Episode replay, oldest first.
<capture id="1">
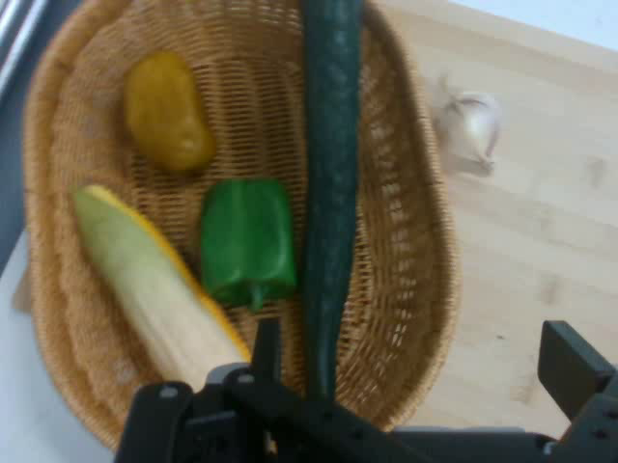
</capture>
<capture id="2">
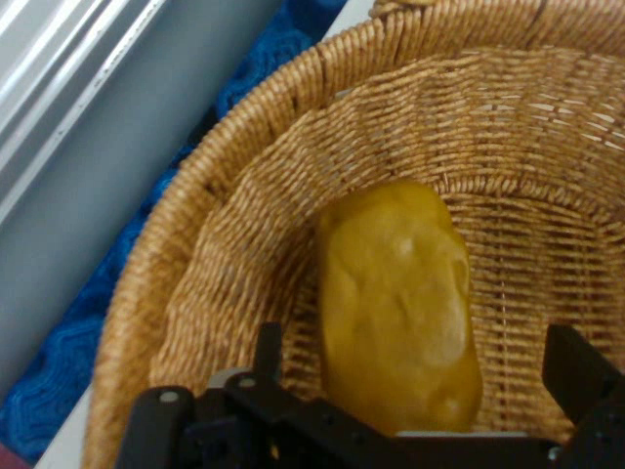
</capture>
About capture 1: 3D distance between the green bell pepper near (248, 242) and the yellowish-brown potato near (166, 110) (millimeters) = 114
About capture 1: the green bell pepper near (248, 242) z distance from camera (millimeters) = 368
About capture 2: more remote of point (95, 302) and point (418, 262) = point (95, 302)
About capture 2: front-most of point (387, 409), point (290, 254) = point (387, 409)
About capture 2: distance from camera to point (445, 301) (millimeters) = 192
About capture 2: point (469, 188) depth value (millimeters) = 241
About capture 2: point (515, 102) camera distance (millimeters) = 225
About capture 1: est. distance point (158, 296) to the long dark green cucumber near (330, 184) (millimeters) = 128
